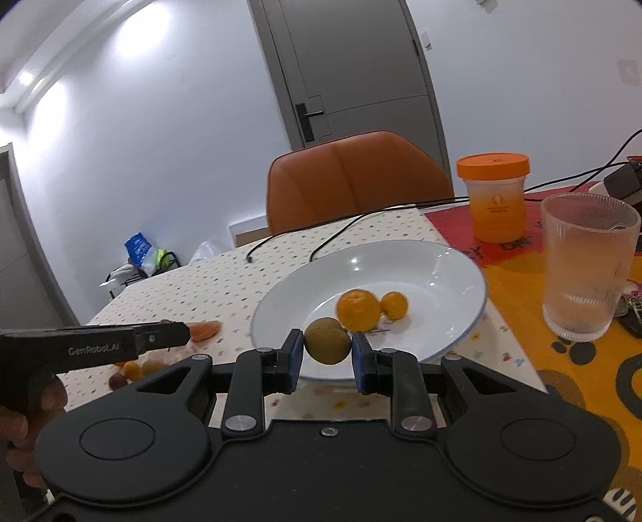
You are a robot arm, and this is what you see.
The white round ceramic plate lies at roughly twenty-seven centimetres from the camera.
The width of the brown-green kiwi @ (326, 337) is two centimetres.
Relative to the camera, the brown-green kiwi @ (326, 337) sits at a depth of thirteen centimetres.
